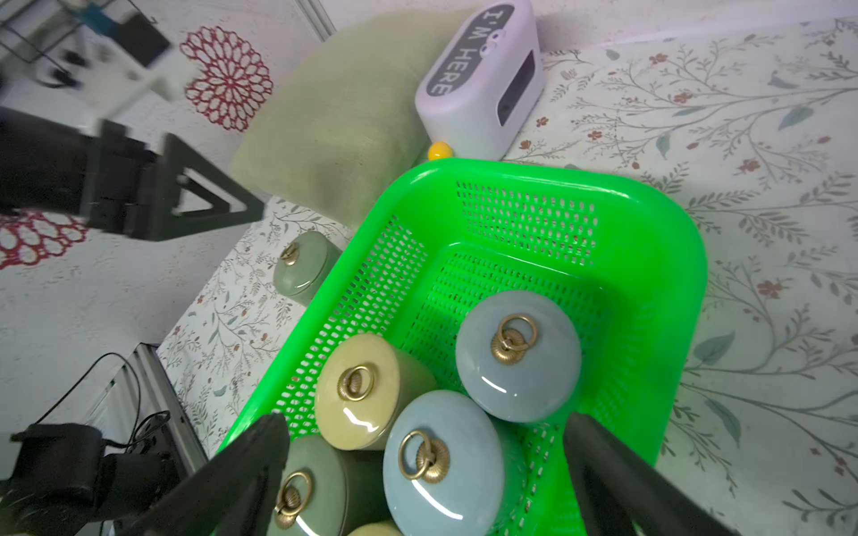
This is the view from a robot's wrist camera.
(1) In the camera's view, should the gripper head right or left to get from the green canister at column 308, row 257 to the tea canister at column 516, row 341?
Solution: right
(2) Using pixel coordinates with the origin at the top-left corner, does the tea canister at column 516, row 341 have a larger x value than the green canister at column 308, row 257?
Solution: yes
(3) In standard image coordinates, where y grows downward, which of the green canister at column 308, row 257 or the tea canister at column 516, row 341 has the larger y value?
Solution: the tea canister
